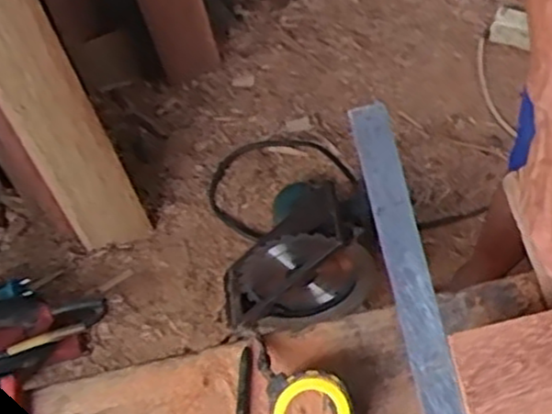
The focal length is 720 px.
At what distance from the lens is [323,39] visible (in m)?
1.367

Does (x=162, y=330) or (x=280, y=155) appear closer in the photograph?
(x=162, y=330)

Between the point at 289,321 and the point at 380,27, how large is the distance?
23.75 inches

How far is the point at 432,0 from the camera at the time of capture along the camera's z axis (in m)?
1.378

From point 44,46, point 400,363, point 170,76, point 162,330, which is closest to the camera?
point 400,363

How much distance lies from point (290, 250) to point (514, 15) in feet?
2.054

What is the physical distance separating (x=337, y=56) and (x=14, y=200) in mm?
608

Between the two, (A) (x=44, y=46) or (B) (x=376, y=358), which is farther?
(A) (x=44, y=46)

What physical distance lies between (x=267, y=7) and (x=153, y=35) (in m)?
0.237

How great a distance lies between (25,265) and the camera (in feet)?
3.952

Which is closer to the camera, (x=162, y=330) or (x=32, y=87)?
(x=32, y=87)

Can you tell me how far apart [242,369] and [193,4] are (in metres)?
0.899

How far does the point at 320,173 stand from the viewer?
1.247 m

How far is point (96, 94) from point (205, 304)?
456mm

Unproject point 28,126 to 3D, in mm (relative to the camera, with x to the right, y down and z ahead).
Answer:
(-332, -109, 1045)

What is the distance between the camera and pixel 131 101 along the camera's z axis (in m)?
1.372

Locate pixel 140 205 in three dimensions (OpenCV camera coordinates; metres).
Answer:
(-0.209, -0.002, 1.173)

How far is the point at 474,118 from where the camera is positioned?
1.272m

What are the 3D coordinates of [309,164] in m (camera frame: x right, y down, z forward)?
(0.059, -0.073, 1.260)

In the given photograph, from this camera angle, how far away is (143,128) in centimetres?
129.6

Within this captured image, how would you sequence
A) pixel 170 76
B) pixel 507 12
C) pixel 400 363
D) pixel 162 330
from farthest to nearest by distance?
pixel 170 76 > pixel 507 12 > pixel 162 330 > pixel 400 363

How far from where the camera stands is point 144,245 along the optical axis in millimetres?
1196

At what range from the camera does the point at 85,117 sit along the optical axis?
108.3 cm
